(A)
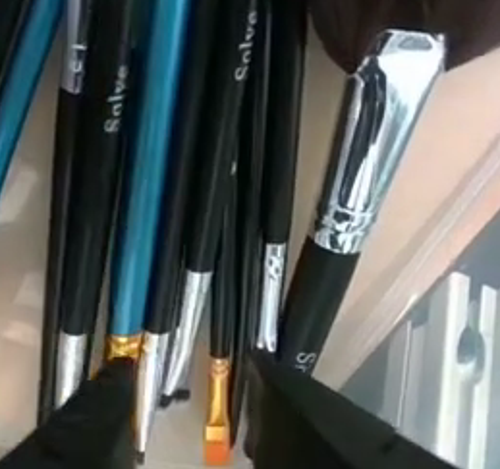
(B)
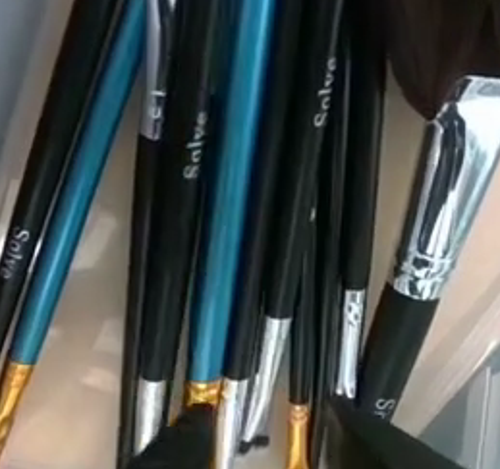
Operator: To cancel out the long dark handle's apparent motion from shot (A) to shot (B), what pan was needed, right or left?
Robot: right
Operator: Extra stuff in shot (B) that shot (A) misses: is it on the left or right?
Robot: left
